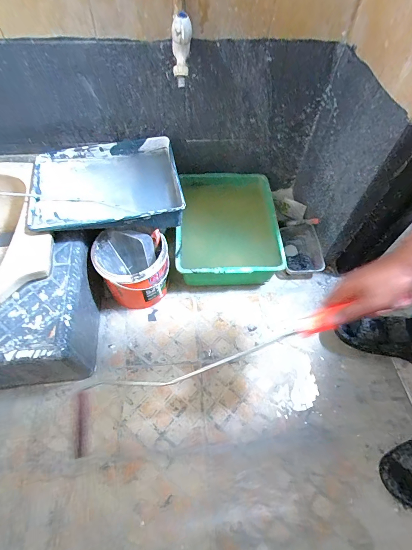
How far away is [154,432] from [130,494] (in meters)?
0.124

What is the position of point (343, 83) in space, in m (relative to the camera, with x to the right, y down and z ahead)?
(0.345, -0.482, 0.739)

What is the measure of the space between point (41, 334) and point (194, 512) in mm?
496

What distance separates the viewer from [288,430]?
709mm

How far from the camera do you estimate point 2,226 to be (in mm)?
879

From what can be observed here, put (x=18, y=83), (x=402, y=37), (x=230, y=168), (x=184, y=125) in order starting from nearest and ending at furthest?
(x=402, y=37) → (x=18, y=83) → (x=184, y=125) → (x=230, y=168)

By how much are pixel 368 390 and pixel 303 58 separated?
2.892 ft

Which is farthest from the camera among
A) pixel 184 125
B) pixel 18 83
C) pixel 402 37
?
pixel 184 125

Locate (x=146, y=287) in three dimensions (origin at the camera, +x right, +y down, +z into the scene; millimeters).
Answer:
(-155, 32, 764)

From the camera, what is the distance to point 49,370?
29.49 inches

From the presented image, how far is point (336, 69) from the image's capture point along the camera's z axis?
77.3 cm

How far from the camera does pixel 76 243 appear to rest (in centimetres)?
73.6

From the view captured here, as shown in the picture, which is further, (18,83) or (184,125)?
(184,125)

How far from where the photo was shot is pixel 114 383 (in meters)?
0.742

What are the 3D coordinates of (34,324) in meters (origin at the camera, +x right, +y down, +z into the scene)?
(-0.360, 0.104, 0.618)

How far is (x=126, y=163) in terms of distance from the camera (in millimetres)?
835

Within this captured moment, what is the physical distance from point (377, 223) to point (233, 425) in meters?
0.618

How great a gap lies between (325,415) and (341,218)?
0.511 meters

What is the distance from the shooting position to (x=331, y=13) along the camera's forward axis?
2.308ft

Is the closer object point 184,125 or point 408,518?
point 408,518

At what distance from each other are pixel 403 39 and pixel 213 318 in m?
0.740

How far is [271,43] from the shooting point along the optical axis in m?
0.726

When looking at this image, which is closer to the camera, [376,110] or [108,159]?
[376,110]
